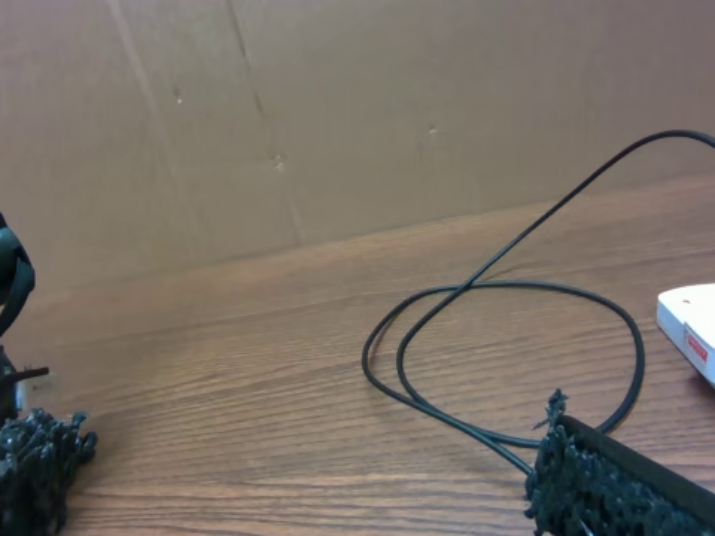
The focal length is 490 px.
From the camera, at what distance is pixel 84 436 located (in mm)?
391

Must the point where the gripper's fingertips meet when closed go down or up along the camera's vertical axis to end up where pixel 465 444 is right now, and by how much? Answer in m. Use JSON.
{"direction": "down", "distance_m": 0.077}

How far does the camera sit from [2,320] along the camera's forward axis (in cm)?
29.5

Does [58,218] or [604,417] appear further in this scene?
[58,218]

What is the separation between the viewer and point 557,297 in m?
0.426

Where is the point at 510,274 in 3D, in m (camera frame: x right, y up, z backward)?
(0.143, -0.006, -0.474)

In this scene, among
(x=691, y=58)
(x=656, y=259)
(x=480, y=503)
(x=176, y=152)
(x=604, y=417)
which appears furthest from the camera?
(x=176, y=152)

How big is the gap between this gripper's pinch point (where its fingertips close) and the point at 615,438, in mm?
265

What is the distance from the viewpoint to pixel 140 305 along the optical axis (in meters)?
0.603

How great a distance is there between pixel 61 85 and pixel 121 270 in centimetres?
26.3

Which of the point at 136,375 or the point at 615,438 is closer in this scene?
the point at 615,438

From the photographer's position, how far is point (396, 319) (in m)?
0.452

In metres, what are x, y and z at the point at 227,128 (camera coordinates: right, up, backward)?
(-0.163, 0.174, -0.590)

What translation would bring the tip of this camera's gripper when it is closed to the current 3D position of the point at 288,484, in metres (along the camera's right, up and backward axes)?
(-0.036, -0.107, -0.219)

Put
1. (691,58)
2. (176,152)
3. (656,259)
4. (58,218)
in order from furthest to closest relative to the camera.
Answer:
(58,218) > (176,152) > (691,58) > (656,259)

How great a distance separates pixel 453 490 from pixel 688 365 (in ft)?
0.579

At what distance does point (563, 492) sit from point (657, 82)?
1.888 ft

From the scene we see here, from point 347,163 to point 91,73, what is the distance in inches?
13.37

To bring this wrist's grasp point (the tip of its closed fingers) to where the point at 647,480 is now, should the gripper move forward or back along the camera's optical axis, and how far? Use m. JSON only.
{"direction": "back", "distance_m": 0.022}

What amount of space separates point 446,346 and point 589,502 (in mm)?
319

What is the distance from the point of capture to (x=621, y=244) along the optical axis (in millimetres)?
477

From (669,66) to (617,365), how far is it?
1.191 ft

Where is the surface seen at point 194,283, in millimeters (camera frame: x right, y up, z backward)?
(-217, -21, -626)

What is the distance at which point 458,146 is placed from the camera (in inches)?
22.88

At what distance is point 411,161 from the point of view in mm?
592

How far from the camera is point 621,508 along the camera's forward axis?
0.077m

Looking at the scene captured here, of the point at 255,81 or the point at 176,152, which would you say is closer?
the point at 255,81
